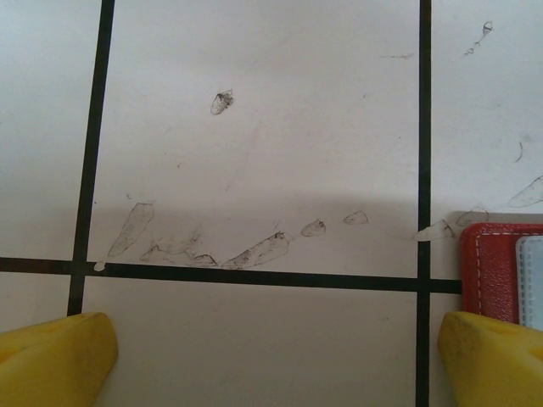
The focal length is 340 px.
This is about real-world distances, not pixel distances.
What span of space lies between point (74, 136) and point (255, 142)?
0.053m

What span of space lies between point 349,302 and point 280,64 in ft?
0.243

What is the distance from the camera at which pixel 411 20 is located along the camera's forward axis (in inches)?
4.18

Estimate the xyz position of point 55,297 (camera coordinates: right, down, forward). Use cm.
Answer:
(-6.0, 2.6, 9.3)

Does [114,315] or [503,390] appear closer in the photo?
[503,390]

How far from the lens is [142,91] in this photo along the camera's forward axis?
3.94 inches

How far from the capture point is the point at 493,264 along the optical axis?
0.309 feet

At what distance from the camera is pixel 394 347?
3.78 inches

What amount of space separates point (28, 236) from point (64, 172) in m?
0.021

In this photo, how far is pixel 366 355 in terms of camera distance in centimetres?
9.6

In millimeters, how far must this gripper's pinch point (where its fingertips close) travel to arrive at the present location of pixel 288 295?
10

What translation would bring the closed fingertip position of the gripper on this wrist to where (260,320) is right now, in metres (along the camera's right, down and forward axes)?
(-0.004, -0.001, 0.001)

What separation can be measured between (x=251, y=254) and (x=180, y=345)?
0.032 meters

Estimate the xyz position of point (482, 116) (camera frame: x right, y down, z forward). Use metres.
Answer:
(0.067, -0.028, 0.104)

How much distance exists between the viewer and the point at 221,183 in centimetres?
9.8

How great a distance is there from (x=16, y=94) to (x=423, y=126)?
0.123 metres

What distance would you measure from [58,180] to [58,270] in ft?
0.084

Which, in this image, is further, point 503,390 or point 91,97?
point 91,97

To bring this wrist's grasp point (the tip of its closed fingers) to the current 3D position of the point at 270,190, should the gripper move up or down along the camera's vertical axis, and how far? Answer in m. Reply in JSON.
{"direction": "up", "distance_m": 0.039}

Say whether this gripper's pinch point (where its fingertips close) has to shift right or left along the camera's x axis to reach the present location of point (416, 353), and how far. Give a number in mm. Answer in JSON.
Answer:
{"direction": "right", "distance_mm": 41}

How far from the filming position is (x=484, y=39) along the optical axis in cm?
10.7

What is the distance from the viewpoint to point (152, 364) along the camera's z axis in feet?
0.304

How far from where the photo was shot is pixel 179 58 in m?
0.101

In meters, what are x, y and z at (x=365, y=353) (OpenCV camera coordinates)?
(0.027, 0.042, 0.096)
